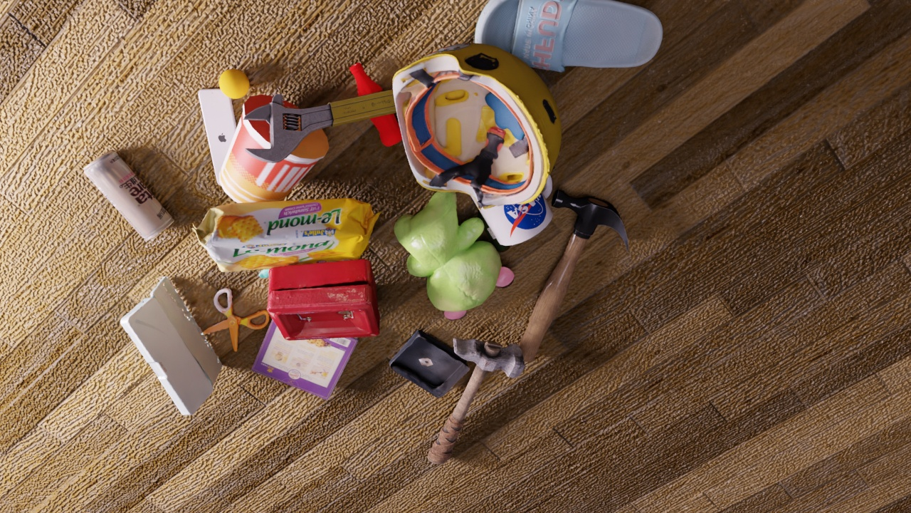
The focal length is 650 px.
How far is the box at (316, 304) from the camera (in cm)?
100.0
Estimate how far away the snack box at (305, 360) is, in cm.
111.3
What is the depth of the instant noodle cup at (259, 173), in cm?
91.9
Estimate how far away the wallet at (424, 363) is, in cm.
112.6
